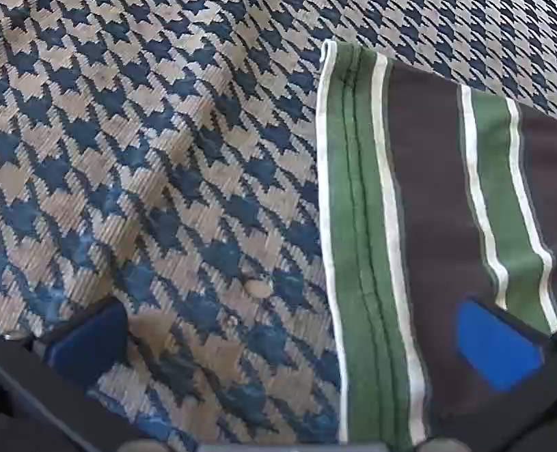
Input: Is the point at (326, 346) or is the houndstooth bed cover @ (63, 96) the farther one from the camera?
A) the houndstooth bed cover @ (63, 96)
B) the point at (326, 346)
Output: A
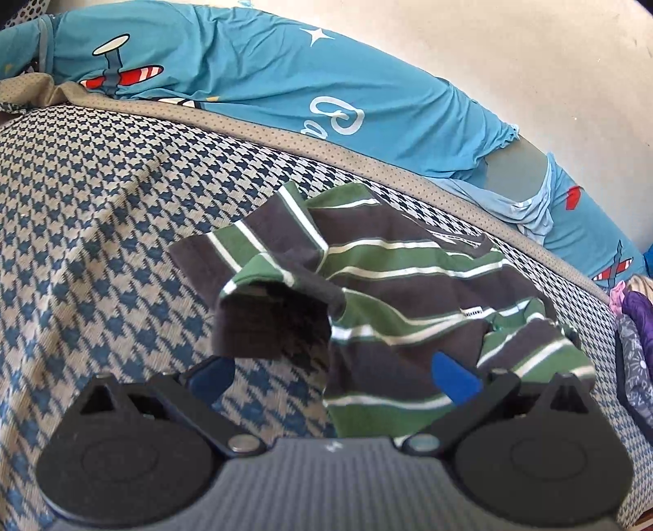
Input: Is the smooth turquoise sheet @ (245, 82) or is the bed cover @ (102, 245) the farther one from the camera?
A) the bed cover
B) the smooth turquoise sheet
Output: B
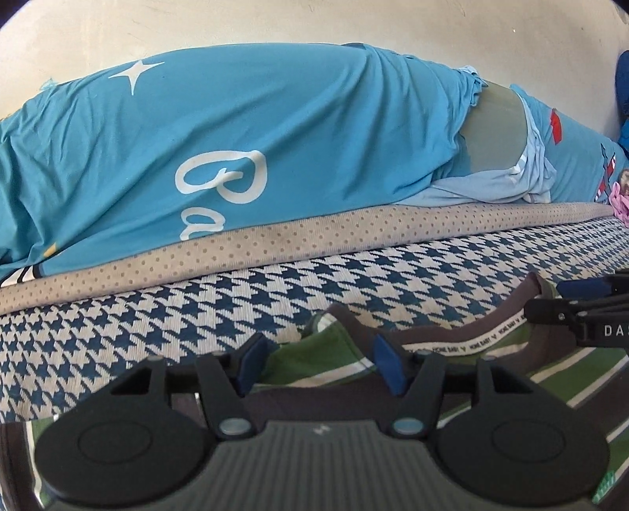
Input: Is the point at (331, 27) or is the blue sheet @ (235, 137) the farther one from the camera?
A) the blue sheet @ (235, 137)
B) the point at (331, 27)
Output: B
